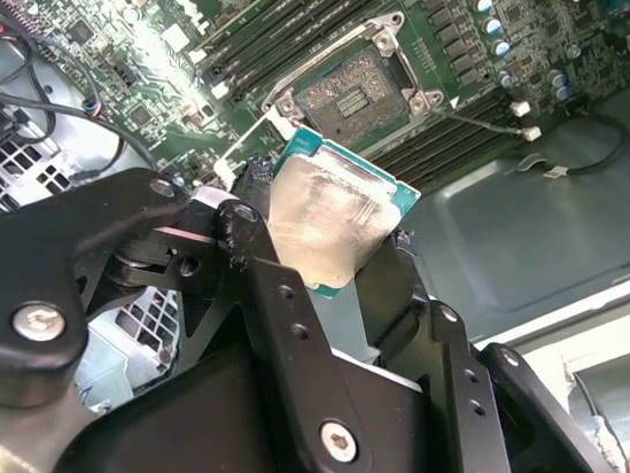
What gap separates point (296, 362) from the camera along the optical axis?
7.1 centimetres

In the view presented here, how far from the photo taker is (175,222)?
0.102 m

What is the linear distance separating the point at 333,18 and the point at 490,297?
0.182 metres

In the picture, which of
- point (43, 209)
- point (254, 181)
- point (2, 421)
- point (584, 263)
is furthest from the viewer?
point (584, 263)

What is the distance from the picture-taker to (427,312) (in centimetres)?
11.8

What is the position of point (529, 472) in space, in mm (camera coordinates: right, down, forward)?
(45, 49, 95)

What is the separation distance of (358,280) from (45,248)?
0.340 feet

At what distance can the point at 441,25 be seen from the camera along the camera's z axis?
0.274 meters

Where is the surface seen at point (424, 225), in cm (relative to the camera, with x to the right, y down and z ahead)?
(7.6, -0.7, 32.2)

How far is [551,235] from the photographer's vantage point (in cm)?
25.5

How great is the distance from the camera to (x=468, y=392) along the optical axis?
0.089 metres

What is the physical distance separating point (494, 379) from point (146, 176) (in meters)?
0.094

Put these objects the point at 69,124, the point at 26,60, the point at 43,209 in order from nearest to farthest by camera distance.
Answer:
the point at 43,209 < the point at 26,60 < the point at 69,124

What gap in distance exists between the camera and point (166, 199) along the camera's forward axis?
0.100 m

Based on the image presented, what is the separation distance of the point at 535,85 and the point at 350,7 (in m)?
0.129

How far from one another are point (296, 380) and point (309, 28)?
0.827 ft

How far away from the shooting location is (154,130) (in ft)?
1.008

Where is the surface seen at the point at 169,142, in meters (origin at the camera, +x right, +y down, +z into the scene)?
(-0.101, -0.065, 0.312)

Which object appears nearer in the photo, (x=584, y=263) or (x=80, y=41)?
(x=584, y=263)

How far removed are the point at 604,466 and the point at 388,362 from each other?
0.049 meters

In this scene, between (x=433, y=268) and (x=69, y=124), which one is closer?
(x=433, y=268)

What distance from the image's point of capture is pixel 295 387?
2.61 inches

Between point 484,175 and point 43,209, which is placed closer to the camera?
point 43,209
